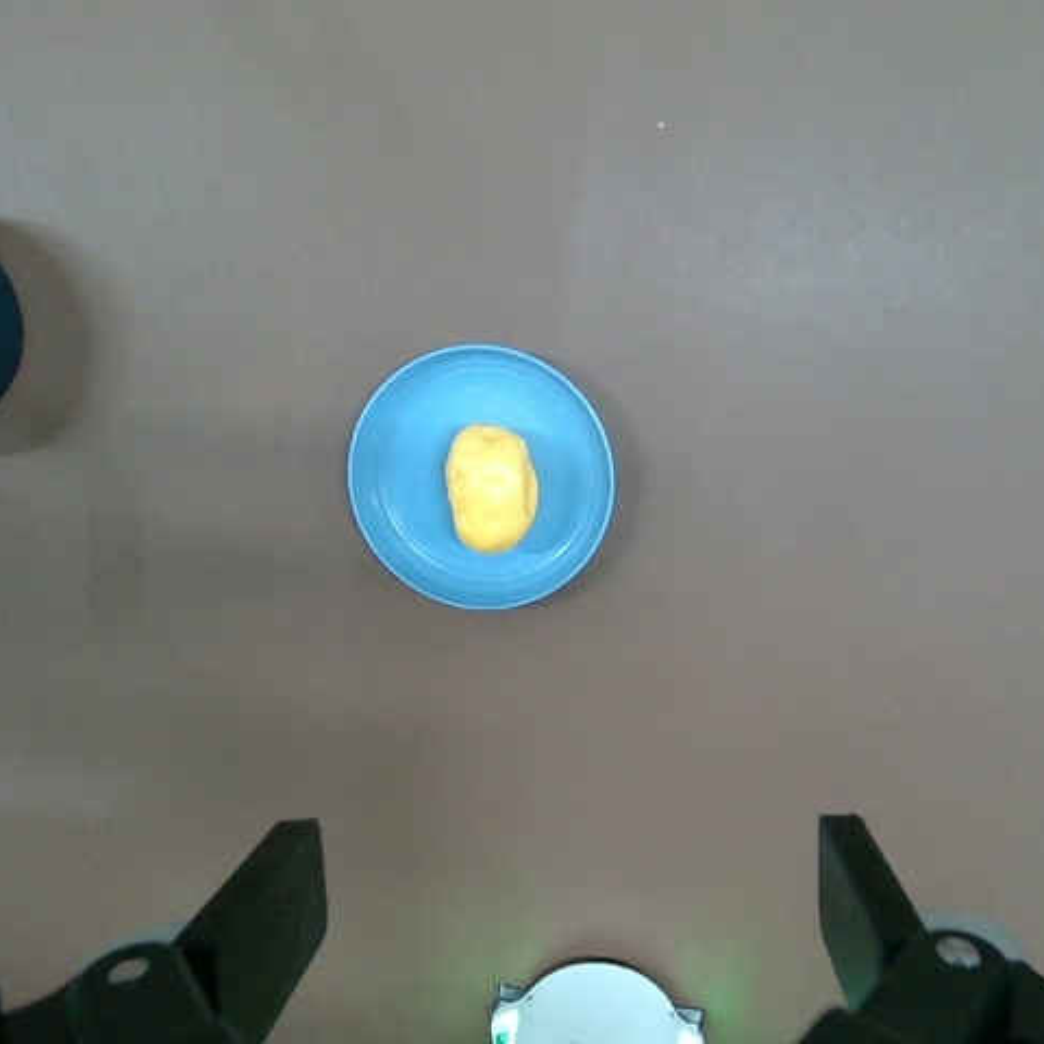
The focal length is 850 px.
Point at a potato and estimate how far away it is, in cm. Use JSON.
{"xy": [492, 488], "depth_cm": 59.0}
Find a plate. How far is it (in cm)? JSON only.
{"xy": [394, 468], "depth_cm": 63.7}
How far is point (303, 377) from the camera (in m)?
0.631
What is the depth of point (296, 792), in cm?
70.4
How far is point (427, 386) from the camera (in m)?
0.623
